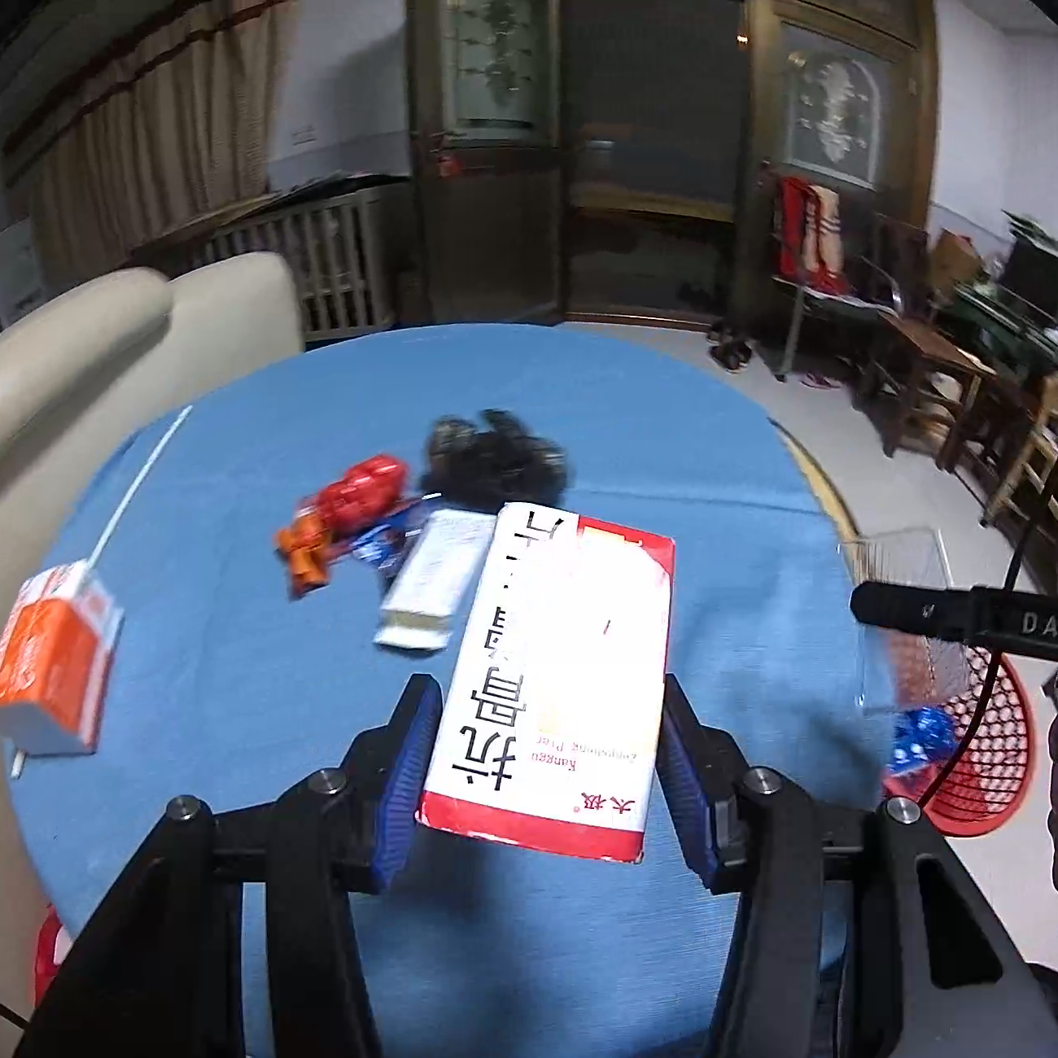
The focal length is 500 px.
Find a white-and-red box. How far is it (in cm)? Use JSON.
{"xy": [564, 675], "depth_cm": 9.8}
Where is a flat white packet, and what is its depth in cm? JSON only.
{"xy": [432, 579], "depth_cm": 32.6}
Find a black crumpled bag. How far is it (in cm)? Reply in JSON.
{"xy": [498, 459], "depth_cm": 36.8}
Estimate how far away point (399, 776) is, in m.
0.077
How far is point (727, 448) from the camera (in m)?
0.474
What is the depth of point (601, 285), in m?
2.577
